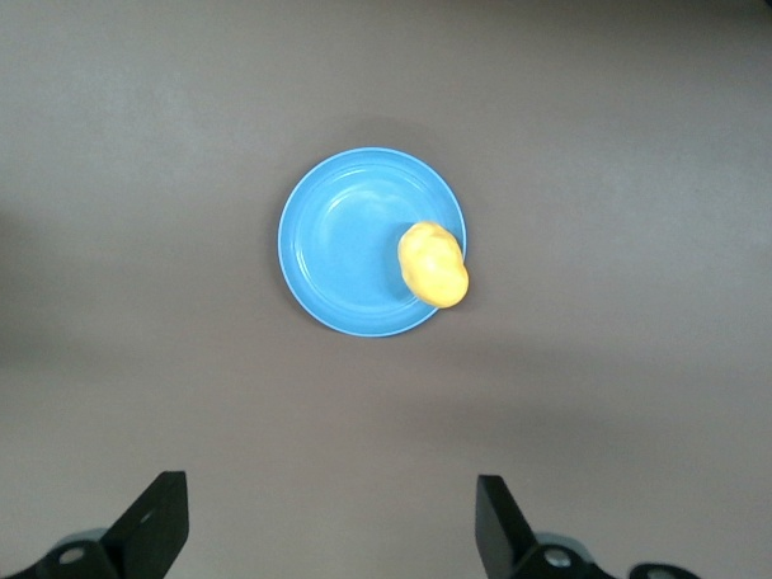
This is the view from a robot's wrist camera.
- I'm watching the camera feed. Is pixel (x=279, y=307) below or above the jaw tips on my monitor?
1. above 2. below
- 1
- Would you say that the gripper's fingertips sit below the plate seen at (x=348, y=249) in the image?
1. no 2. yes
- 2
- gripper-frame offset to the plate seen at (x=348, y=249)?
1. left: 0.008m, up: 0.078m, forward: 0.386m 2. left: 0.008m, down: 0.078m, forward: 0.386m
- 1
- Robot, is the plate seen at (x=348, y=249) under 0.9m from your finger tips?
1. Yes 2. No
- 1
